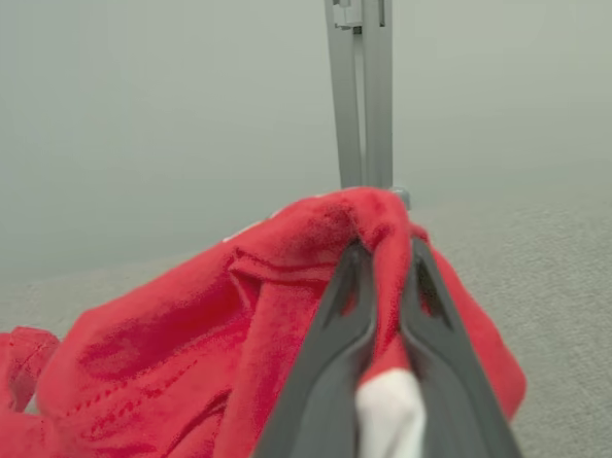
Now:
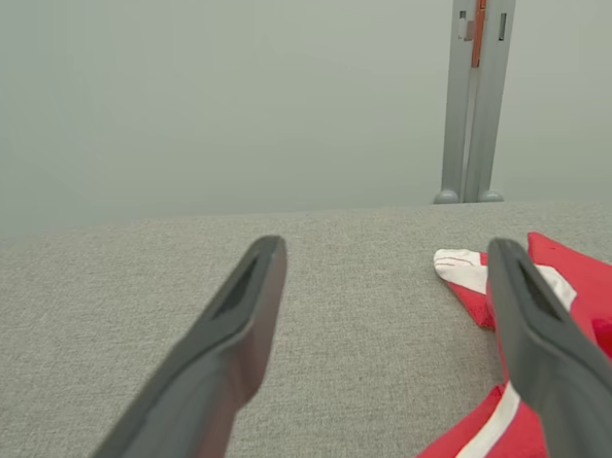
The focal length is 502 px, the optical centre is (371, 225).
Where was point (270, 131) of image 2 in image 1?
[137, 151]
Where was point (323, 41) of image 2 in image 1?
[180, 44]
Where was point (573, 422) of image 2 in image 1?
on the gripper
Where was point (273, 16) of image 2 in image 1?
[116, 21]
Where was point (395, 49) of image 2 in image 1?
[266, 46]
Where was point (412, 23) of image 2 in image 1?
[281, 14]
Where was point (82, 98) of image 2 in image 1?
out of view
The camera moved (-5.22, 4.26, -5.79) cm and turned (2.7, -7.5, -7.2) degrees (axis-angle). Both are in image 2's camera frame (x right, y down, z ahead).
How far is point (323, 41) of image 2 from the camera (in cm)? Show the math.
Match in image 1: (180, 44)
Lens distortion: small
Without the rotation = (180, 44) rotated by (-2.7, 7.5, 7.2) degrees = (275, 59)
Shift in x = 275 − 323 = -48 px
Pixels from centre = 275 − 371 = -96 px
Depth = (focal length × move right − pixels from centre × move ahead) / shift = (502 × (-5.22) − (-96) × (-5.79)) / (-48) = (-2620.44 − 555.84) / (-48) = -3176.28 / (-48) = 66.2 cm
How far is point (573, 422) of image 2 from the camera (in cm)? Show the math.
Match in image 1: it moves with the camera, so can't triangulate
Depth by eye ≈ 7.0 cm
